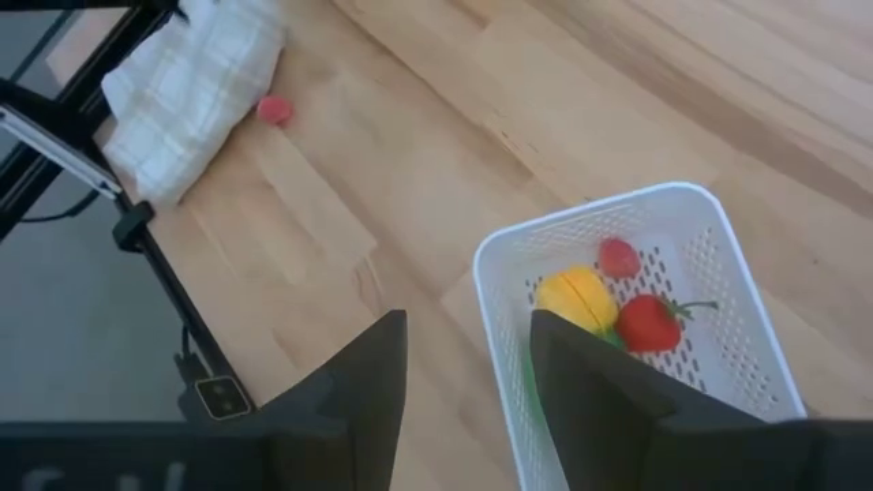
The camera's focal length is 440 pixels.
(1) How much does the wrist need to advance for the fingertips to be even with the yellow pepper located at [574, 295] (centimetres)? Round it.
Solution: Roughly 18 cm
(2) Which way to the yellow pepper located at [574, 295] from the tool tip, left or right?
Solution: Right
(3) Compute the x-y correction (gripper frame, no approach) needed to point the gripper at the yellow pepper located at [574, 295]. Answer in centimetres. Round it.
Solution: 9 cm to the right, 8 cm down
